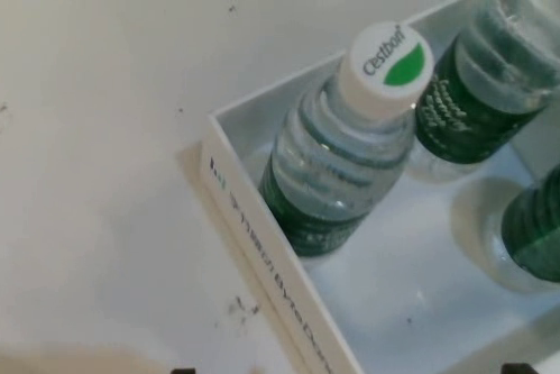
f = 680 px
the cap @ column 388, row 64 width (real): 3 cm.
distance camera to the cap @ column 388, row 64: 25 cm.
